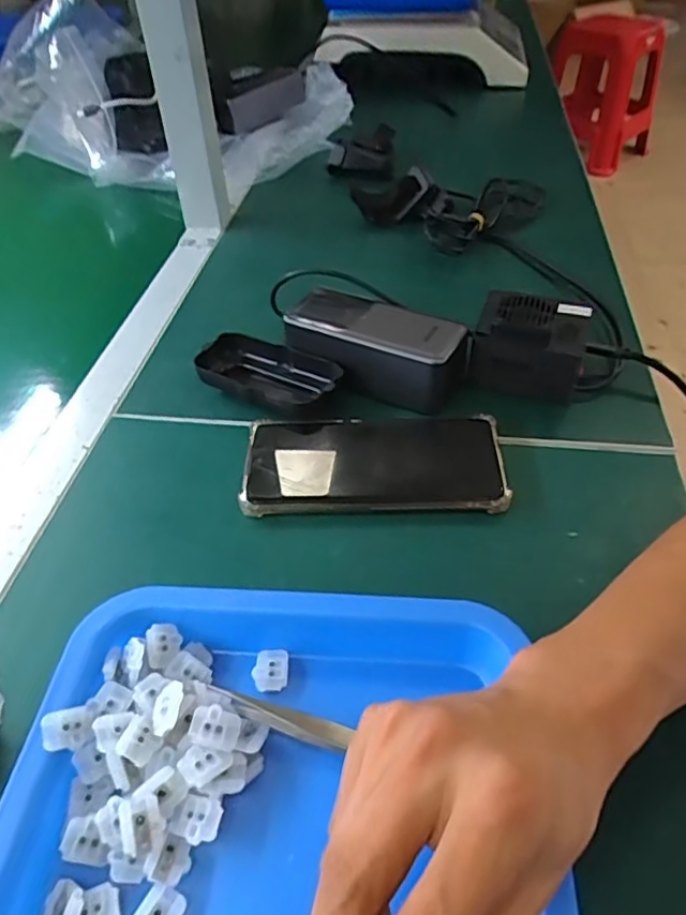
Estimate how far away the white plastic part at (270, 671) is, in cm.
32.3
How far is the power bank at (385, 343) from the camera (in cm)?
47.4
